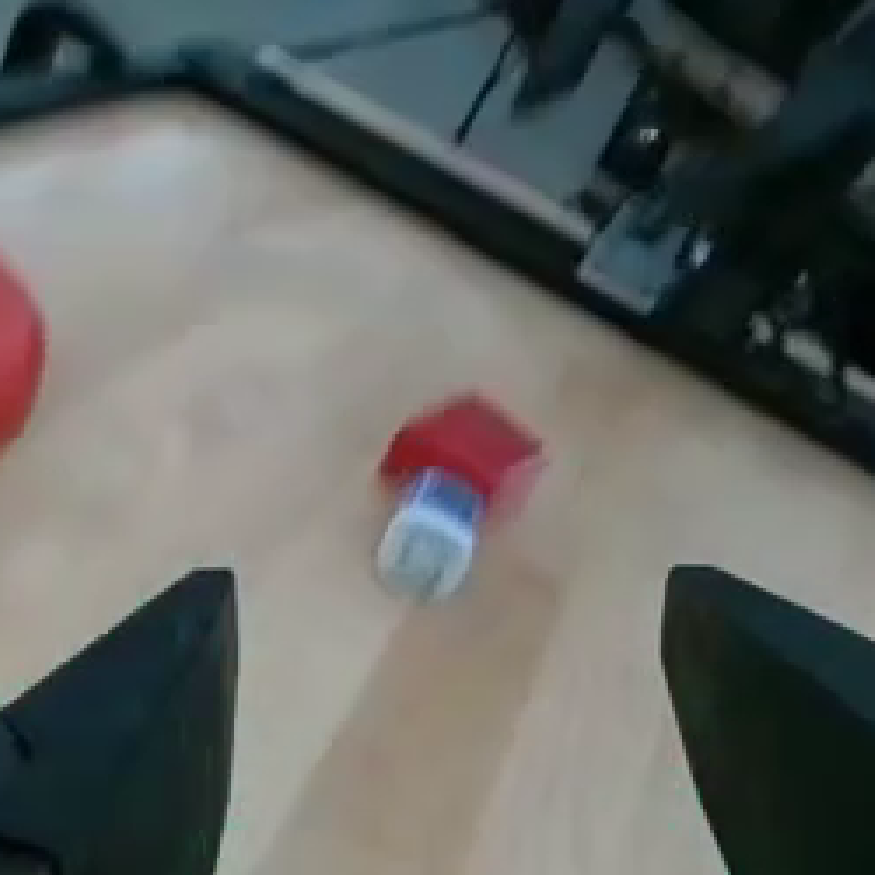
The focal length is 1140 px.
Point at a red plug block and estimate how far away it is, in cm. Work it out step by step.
Pixel: (460, 442)
Edges: (402, 430), (537, 468)
Apparent size = √((537 - 402)² + (468 - 430)²) = 140 px
True size ≈ 5.7 cm
Depth = focal length · true size / apparent size = 1140 · 5.7 / 140 = 46.4 cm
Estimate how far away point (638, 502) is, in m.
0.510
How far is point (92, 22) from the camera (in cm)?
65.0
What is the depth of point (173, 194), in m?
0.586
